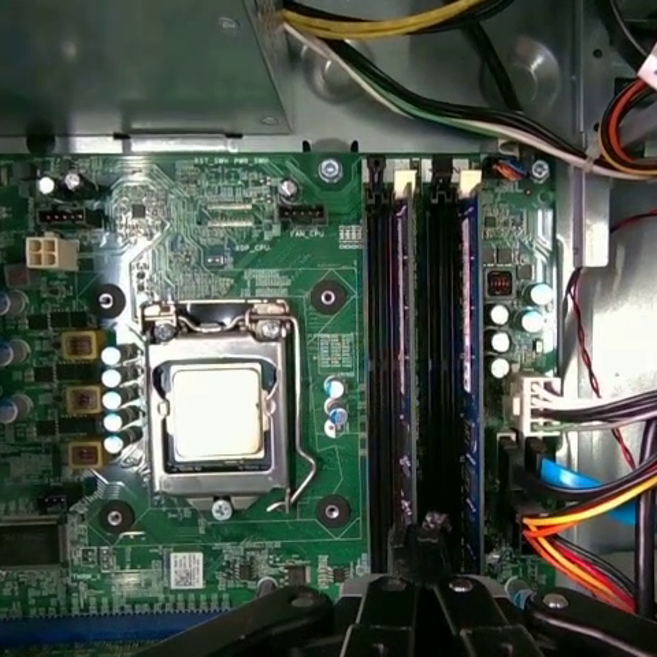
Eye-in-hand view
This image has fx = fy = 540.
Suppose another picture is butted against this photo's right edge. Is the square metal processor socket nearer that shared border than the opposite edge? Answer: No.
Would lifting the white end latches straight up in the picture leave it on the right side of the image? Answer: Yes.
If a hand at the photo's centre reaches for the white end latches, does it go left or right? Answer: Right.
